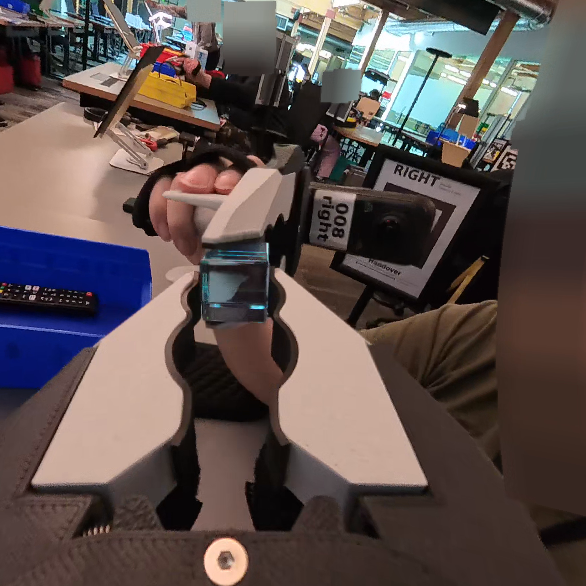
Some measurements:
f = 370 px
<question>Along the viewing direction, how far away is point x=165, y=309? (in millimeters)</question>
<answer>That's 104mm.</answer>
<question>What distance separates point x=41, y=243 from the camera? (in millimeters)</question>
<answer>Somewhere near 477mm.</answer>
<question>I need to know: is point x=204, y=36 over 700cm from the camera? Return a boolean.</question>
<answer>False</answer>
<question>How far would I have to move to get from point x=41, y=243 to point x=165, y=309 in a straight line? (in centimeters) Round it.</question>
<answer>About 50cm apart.</answer>
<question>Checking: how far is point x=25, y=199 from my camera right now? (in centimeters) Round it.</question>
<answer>I'd say 79cm.</answer>
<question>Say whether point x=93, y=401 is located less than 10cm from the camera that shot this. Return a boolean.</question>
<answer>True</answer>
